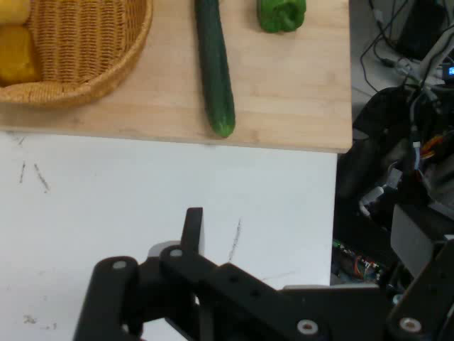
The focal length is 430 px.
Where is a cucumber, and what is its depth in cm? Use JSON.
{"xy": [220, 106], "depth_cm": 55.5}
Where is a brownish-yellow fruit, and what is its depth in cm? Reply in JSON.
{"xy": [19, 60], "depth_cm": 54.3}
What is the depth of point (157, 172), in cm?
57.7
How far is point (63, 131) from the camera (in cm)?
58.0
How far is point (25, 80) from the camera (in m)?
0.552
